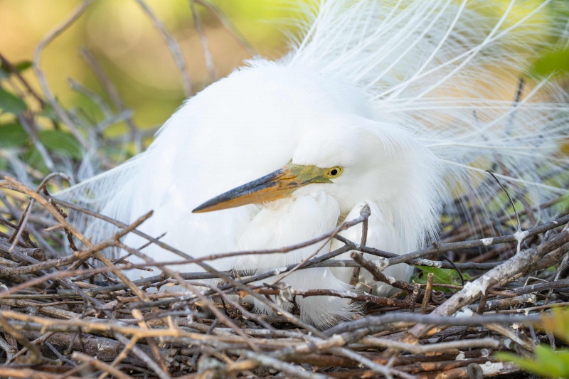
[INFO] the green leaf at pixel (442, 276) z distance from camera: 0.753 m
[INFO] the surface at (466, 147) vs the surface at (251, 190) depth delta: 0.139 m
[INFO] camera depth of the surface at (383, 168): 0.743 m
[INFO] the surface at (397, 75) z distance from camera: 0.860 m
